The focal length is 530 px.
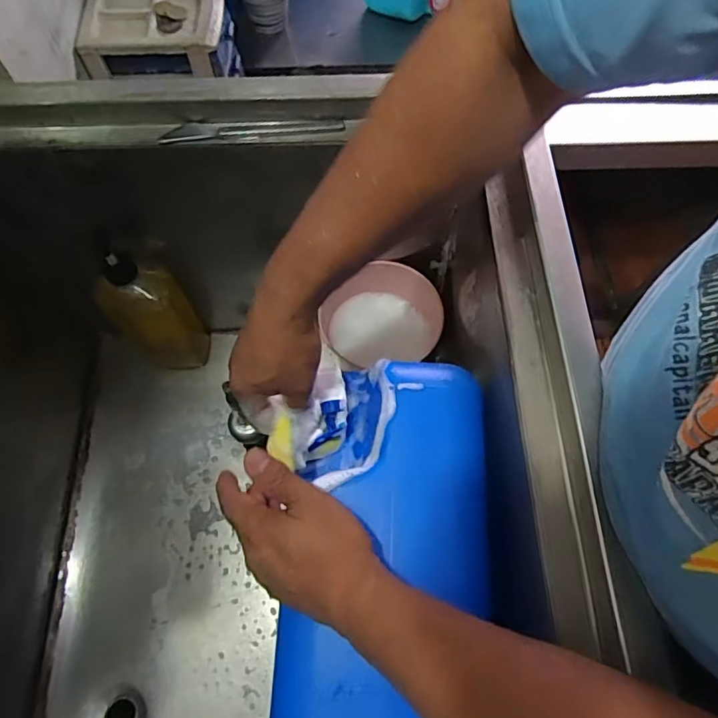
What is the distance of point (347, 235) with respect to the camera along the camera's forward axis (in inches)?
13.03

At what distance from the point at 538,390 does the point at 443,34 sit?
0.24 meters

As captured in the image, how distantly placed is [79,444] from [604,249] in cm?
137.5

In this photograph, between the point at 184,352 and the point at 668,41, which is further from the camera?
the point at 184,352

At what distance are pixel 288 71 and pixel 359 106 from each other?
16.94 inches

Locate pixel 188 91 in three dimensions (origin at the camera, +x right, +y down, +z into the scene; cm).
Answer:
(-15.2, -23.9, 47.4)

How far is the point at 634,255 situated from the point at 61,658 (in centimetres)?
154.5

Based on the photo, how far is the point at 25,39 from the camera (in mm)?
521

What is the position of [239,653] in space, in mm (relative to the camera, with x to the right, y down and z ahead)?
(-151, 374, 675)

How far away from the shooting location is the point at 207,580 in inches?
27.84

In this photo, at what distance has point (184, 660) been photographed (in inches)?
26.42

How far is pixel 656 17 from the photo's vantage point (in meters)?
0.21

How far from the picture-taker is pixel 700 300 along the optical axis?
272 millimetres

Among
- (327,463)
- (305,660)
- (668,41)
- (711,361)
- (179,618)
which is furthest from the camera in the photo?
(179,618)

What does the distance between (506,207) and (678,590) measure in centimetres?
29.8

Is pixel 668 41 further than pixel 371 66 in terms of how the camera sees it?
No

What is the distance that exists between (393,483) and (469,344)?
30.4 cm

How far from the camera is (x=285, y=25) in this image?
0.85 metres

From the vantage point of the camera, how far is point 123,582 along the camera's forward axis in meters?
0.71

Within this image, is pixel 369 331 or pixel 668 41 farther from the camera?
pixel 369 331

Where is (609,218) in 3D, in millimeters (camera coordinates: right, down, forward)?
(703, -394, 1491)

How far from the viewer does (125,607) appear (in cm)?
69.6

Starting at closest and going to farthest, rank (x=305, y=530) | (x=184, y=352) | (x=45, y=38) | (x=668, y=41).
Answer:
(x=668, y=41)
(x=305, y=530)
(x=45, y=38)
(x=184, y=352)
